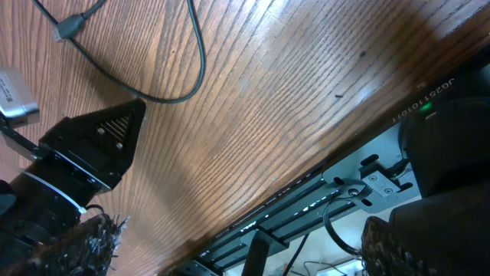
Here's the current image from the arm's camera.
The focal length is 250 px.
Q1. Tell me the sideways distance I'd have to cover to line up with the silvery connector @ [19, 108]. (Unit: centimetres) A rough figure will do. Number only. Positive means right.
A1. -18

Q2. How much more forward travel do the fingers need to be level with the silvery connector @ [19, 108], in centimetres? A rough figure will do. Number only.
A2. 12

